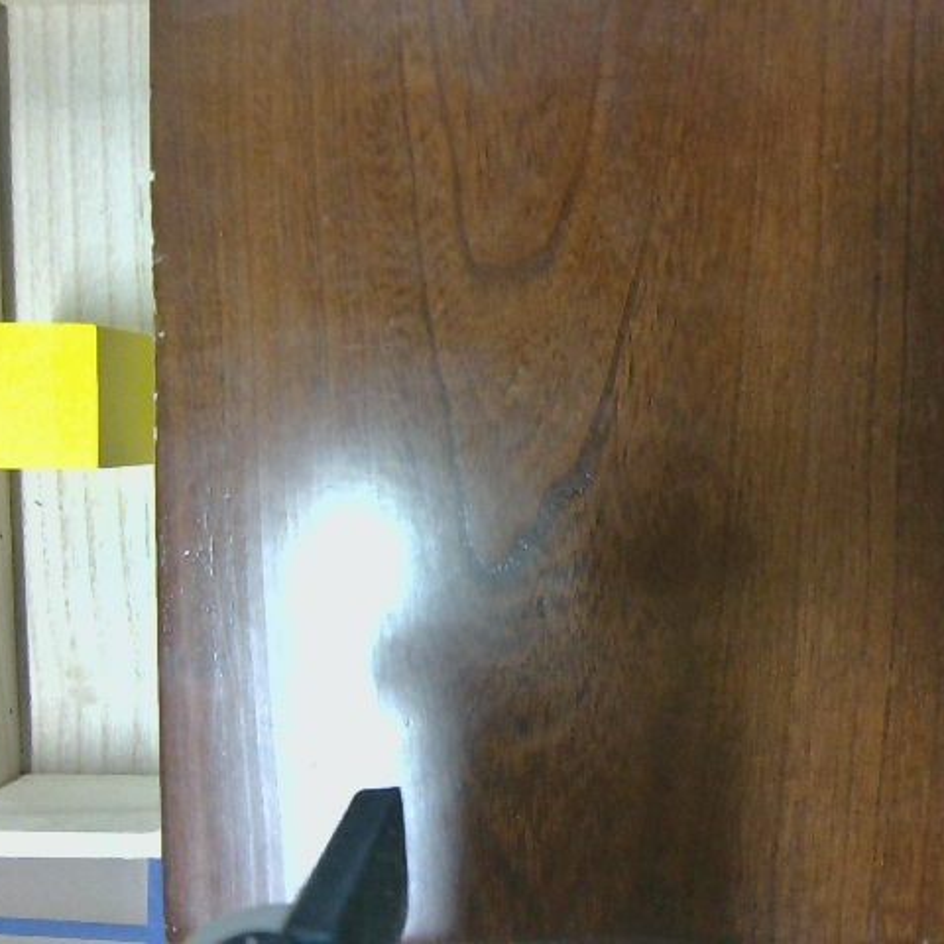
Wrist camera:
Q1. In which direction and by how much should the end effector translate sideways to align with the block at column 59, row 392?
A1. 7.8 in to the left

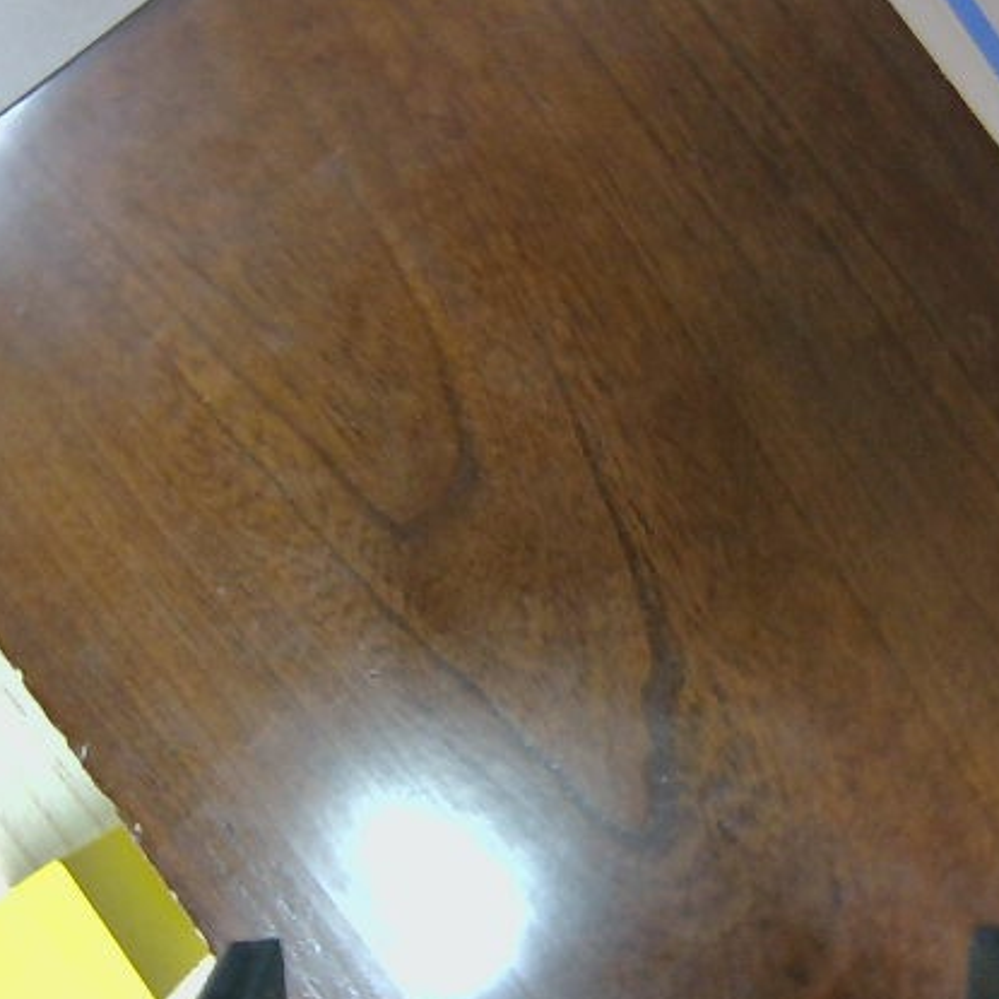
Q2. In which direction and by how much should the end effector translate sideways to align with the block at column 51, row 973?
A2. 5.7 in to the left

